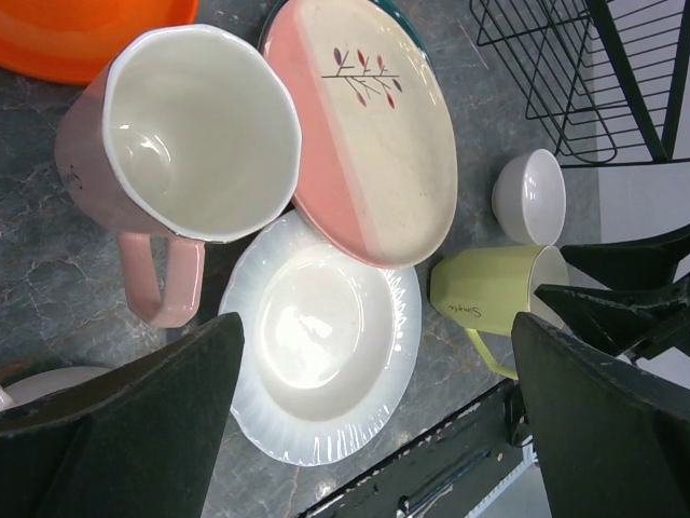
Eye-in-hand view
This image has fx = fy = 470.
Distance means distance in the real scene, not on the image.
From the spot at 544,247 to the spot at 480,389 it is 21.3 cm.
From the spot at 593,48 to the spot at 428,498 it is 73.4 cm.
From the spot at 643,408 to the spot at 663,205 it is 82.0 cm.
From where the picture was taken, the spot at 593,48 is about 74.1 cm away.
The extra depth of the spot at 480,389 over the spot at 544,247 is 14.2 cm.
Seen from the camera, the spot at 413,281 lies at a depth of 38.2 cm.
